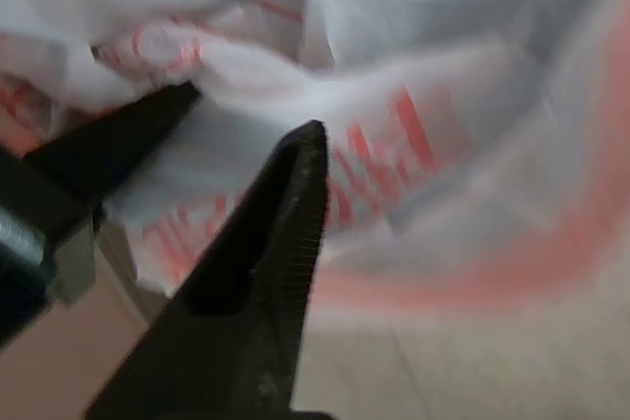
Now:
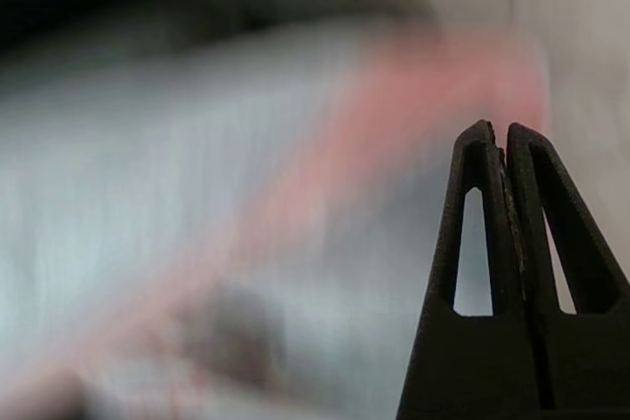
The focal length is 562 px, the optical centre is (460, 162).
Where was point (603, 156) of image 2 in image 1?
out of view
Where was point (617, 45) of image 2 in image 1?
out of view
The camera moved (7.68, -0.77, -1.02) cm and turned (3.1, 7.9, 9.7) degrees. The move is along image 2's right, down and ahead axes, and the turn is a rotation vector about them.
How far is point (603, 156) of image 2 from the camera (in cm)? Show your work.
Match in image 1: out of view, so can't triangulate
Depth by eye ~ 46.1 cm
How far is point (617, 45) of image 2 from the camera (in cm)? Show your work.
Match in image 1: out of view, so can't triangulate
Depth by eye ~ 42.6 cm
